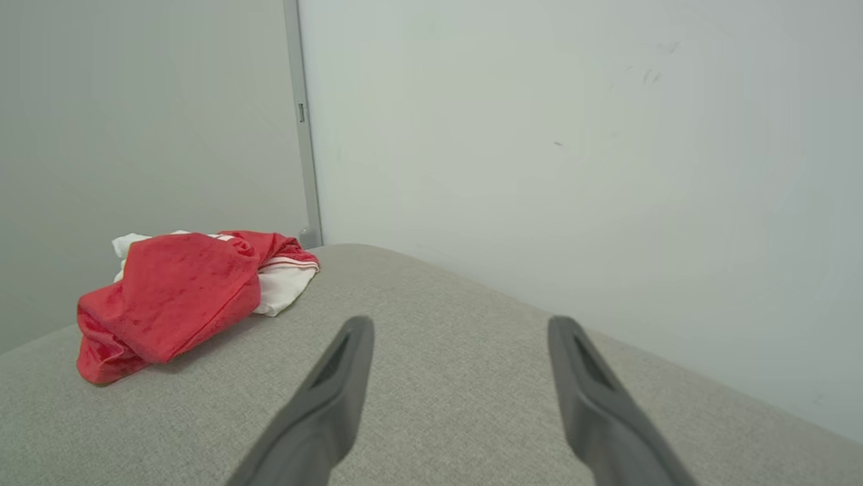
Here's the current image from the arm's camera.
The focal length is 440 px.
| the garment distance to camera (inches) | 15 |
